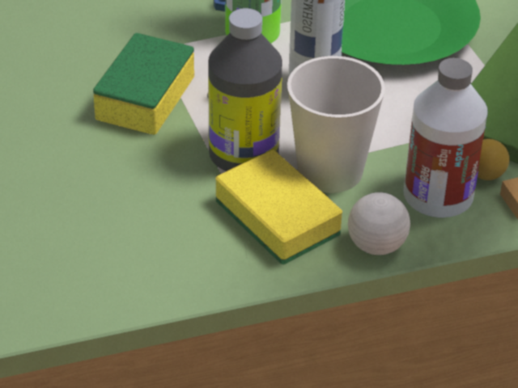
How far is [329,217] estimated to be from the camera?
1.31 metres

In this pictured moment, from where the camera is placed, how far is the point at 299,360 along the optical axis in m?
2.28

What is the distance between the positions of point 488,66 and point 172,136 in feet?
1.11

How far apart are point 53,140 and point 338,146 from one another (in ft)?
0.98

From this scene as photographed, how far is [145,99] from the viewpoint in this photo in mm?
1420

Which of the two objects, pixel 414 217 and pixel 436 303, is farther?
pixel 436 303

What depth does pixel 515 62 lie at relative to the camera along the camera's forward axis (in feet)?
4.94

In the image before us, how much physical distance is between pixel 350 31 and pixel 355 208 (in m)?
0.33

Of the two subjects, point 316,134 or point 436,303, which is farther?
point 436,303

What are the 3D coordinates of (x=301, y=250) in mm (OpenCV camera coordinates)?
(39, 52, 1317)

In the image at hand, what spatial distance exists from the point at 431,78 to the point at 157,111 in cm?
30.0

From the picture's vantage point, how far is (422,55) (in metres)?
1.53

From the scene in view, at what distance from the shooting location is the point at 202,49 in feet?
5.07

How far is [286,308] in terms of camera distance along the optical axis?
129.4cm

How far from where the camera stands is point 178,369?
2263mm

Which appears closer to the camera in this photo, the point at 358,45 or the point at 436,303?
the point at 358,45

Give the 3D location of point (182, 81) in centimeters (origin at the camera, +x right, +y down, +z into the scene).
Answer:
(-7.8, -11.6, 147.5)
